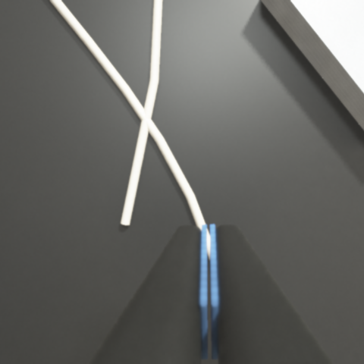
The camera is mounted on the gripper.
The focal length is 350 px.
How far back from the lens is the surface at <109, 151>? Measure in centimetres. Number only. 16.3
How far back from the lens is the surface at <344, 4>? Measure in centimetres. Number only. 15.9
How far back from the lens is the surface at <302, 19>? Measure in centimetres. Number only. 14.4
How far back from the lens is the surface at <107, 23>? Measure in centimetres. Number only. 16.4
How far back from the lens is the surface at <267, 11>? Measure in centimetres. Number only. 16.3
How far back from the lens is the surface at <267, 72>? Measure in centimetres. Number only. 16.2
